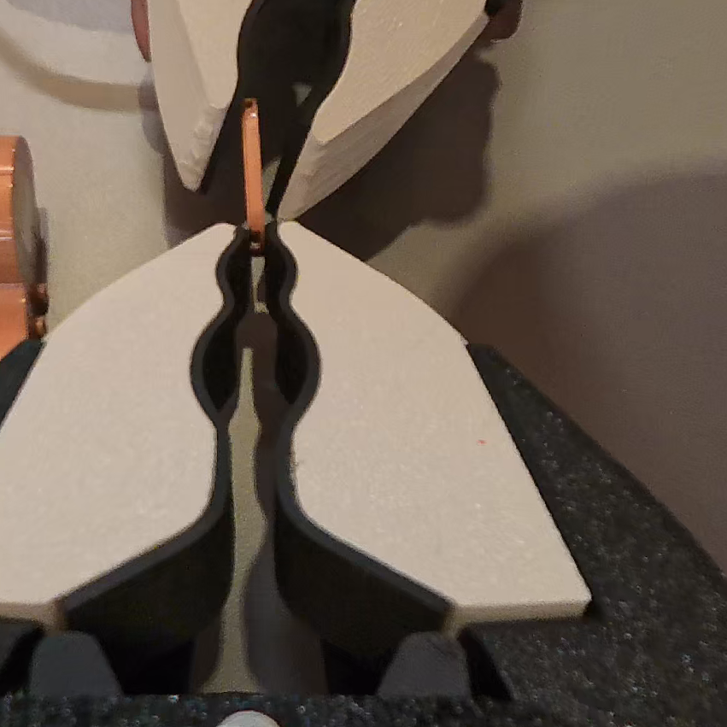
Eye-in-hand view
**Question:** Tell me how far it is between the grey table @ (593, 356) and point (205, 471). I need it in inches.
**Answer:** Around 5.6 inches

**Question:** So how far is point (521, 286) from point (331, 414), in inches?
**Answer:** Around 4.8 inches

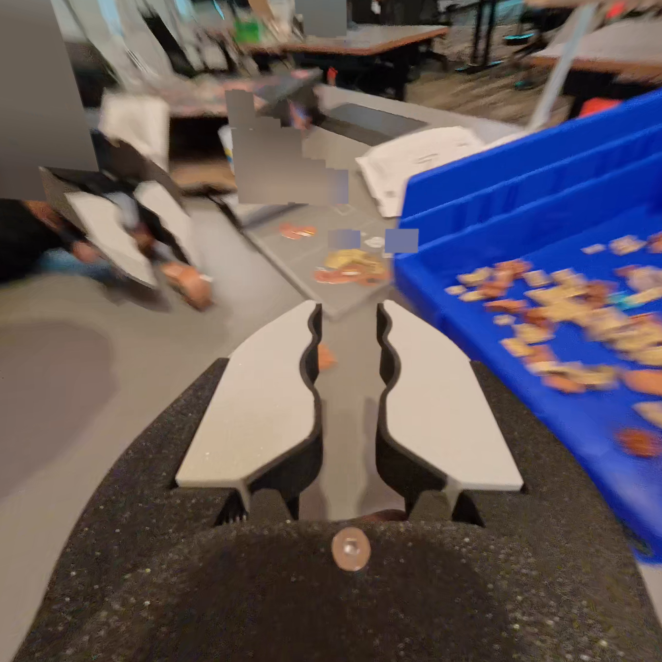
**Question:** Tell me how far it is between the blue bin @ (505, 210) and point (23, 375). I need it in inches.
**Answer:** Around 16.1 inches

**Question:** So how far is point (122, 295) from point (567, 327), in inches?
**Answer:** Around 15.7 inches

